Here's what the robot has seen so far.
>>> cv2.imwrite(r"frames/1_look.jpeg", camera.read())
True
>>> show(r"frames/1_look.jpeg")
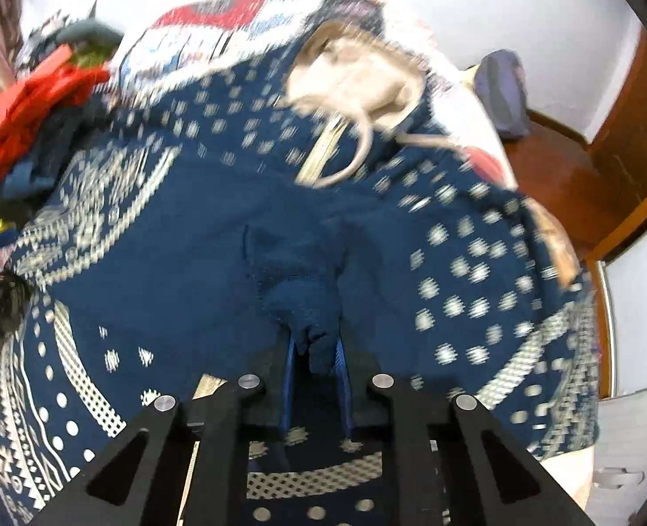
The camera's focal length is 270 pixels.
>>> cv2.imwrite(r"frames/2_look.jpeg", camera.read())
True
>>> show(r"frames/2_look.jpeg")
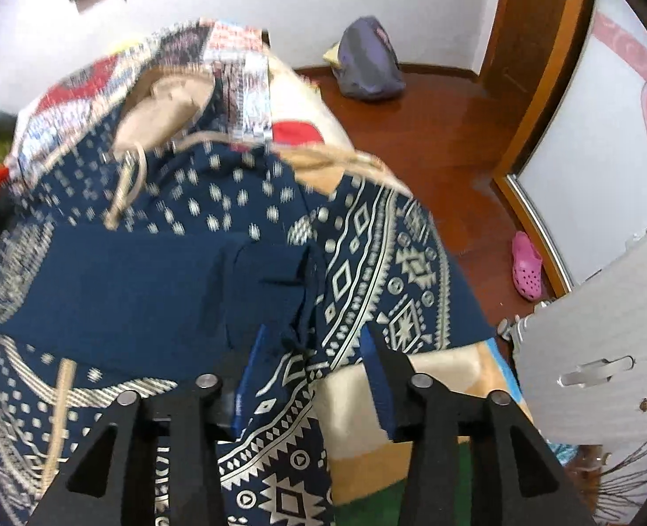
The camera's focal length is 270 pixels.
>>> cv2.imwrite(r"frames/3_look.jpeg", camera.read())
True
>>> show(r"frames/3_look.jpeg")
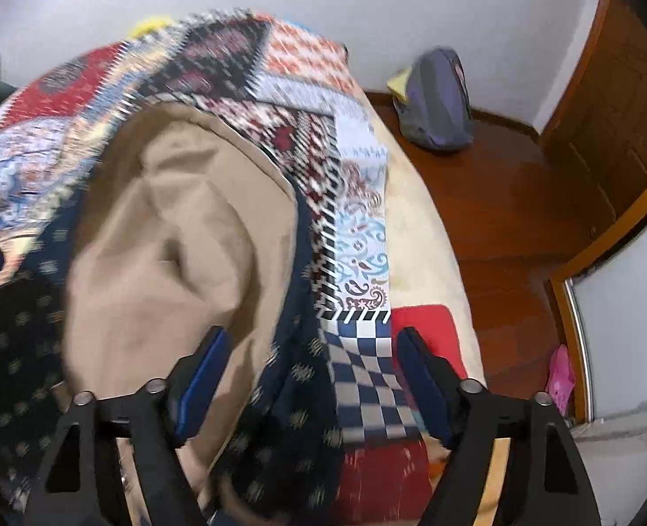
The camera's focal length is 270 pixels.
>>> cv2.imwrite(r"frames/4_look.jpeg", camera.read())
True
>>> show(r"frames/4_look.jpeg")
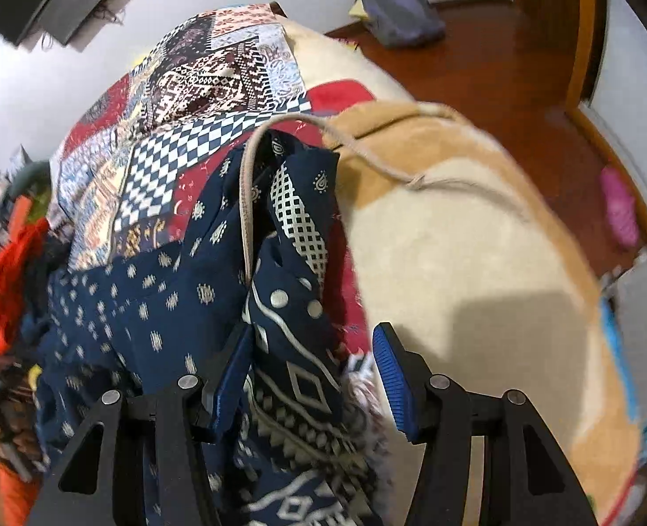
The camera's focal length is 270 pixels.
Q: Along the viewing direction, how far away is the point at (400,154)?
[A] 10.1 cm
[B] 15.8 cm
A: B
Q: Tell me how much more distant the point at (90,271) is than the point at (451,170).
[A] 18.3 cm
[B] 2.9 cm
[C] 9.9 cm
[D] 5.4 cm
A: D
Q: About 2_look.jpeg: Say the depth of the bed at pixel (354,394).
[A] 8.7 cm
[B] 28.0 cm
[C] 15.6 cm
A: C
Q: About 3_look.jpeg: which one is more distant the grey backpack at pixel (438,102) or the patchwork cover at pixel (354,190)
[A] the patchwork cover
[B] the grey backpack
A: B
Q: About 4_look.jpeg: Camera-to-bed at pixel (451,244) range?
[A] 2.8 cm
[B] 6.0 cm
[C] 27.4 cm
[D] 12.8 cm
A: D
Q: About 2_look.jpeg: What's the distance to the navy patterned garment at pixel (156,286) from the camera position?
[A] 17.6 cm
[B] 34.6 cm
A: A
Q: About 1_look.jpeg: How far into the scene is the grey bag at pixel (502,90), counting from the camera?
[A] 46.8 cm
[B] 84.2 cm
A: B
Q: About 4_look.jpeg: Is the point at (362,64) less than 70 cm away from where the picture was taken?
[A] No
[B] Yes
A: B
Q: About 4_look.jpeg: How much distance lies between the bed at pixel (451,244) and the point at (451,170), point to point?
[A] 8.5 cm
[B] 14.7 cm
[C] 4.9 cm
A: C
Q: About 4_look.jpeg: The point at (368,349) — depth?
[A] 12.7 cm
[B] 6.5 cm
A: A
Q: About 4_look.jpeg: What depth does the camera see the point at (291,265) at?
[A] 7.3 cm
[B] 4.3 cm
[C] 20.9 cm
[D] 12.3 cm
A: D
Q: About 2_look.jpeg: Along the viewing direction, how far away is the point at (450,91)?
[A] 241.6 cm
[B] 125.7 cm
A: B
